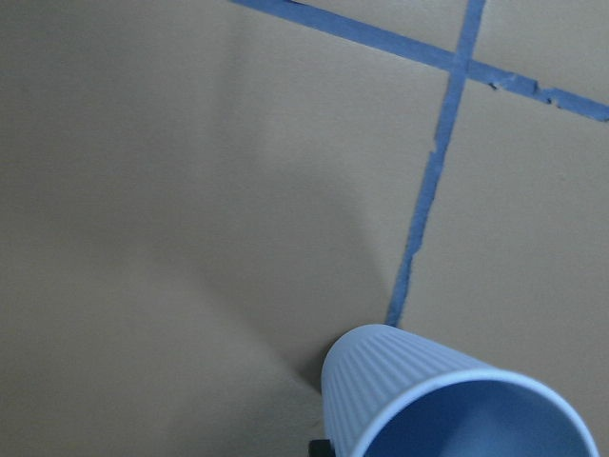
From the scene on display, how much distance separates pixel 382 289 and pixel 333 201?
54 mm

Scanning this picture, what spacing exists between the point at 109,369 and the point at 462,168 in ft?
0.671

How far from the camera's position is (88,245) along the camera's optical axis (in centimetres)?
20.1

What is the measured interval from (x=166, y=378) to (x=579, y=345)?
23.9 centimetres

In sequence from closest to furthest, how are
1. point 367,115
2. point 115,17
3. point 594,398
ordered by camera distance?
1. point 115,17
2. point 367,115
3. point 594,398

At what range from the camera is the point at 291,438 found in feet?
0.769

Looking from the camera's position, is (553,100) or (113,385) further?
(553,100)

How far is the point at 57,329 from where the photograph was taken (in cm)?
20.3

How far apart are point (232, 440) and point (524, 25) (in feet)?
0.870

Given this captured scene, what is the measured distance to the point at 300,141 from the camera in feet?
0.707

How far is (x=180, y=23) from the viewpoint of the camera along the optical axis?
0.198 metres

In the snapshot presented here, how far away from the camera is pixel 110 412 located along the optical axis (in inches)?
8.38

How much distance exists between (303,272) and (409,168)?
3.03 inches

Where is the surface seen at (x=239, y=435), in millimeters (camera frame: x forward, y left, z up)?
(228, 34, -105)

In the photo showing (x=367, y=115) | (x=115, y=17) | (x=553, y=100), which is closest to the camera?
(x=115, y=17)

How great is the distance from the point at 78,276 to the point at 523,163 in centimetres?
23.5

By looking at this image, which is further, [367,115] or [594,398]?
[594,398]

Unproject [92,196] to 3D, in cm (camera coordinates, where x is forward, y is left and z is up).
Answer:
(19.9, 9.5, 1.6)

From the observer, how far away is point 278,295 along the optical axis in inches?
8.79

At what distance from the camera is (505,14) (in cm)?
23.0

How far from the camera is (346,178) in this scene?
0.731 ft

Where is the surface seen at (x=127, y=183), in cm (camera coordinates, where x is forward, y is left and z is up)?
(20.2, 8.1, 2.2)

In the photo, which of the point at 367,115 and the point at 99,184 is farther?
the point at 367,115
